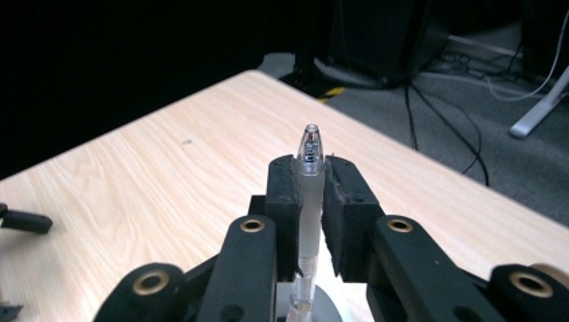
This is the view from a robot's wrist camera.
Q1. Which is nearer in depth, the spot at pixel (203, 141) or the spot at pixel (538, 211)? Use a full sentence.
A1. Out of the spot at pixel (203, 141) and the spot at pixel (538, 211), closest to the camera is the spot at pixel (203, 141).

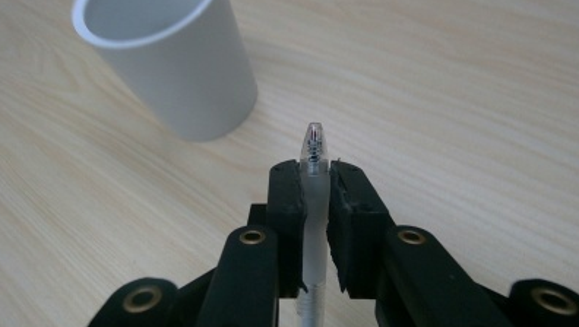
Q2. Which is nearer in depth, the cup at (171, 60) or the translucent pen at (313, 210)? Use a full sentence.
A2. Out of the cup at (171, 60) and the translucent pen at (313, 210), closest to the camera is the translucent pen.

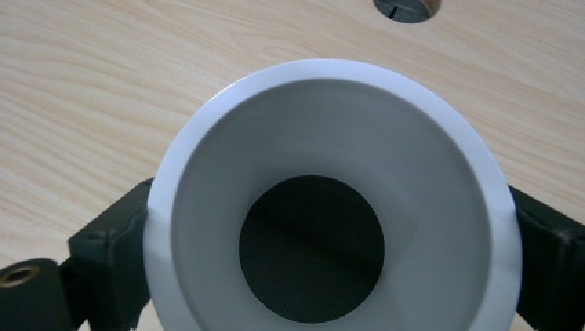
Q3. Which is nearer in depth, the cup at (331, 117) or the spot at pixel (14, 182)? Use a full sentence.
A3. Out of the cup at (331, 117) and the spot at pixel (14, 182), closest to the camera is the cup at (331, 117).

